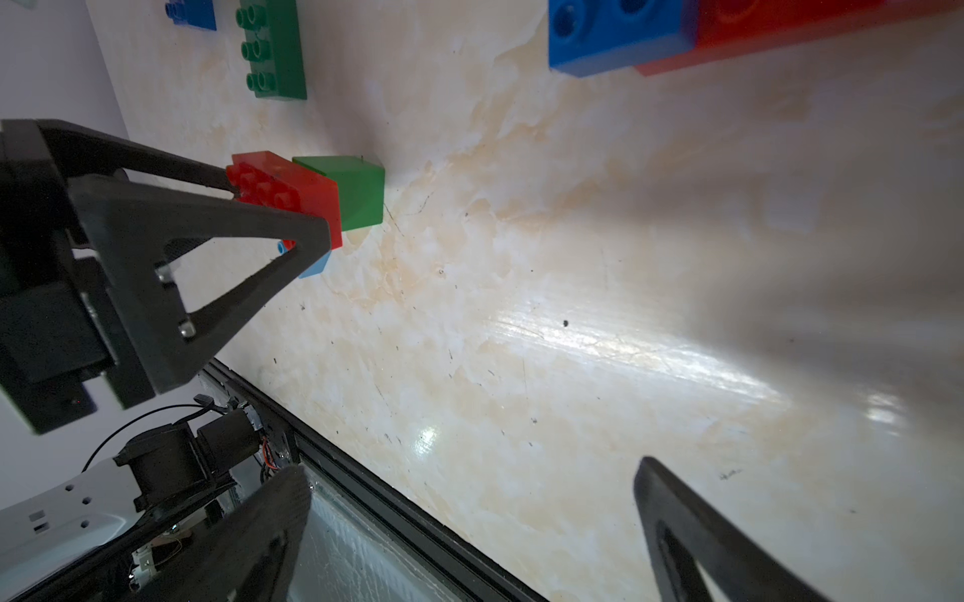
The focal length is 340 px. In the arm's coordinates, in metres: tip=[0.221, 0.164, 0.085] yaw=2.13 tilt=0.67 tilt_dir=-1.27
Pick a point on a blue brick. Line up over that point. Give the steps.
Blue brick: at (604, 34)
Where the gripper would land: (580, 365)
Error right in the image ≈ 0.012 m
Error up in the image ≈ 0.109 m
Image right, in the arm's axes = (cos(yaw), sin(yaw)) = (cos(2.13), sin(2.13)) = (-0.531, 0.848)
Image up, in the arm's axes = (-sin(yaw), cos(yaw)) = (-0.848, -0.531)
Move = error right * image right + error up * image up = 0.012 * (-0.531, 0.848) + 0.109 * (-0.848, -0.531) = (-0.099, -0.048) m
New position = tip + move = (0.221, 0.164) + (-0.099, -0.048) = (0.122, 0.116) m
Length of the move = sqrt((-0.099)^2 + (-0.048)^2) = 0.110 m
Already lined up (within 0.02 m)? 0.110 >= 0.02, so no
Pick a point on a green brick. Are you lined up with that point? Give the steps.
Green brick: at (266, 19)
Where the gripper would land: (580, 365)
Error right in the image ≈ -0.197 m
Error up in the image ≈ 0.161 m
Image right, in the arm's axes = (cos(yaw), sin(yaw)) = (cos(2.13), sin(2.13)) = (-0.531, 0.848)
Image up, in the arm's axes = (-sin(yaw), cos(yaw)) = (-0.848, -0.531)
Move = error right * image right + error up * image up = -0.197 * (-0.531, 0.848) + 0.161 * (-0.848, -0.531) = (-0.032, -0.253) m
New position = tip + move = (0.221, 0.164) + (-0.032, -0.253) = (0.189, -0.089) m
Length of the move = sqrt((-0.032)^2 + (-0.253)^2) = 0.255 m
Lined up (within 0.02 m)? 0.255 >= 0.02, so no
